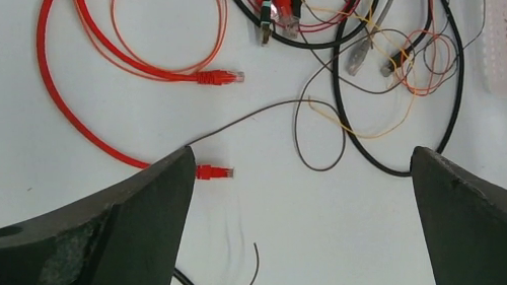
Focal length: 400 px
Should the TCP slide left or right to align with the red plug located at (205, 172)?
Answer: left
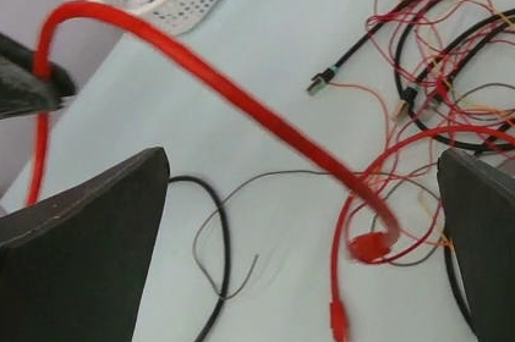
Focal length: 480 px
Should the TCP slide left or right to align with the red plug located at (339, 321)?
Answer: right
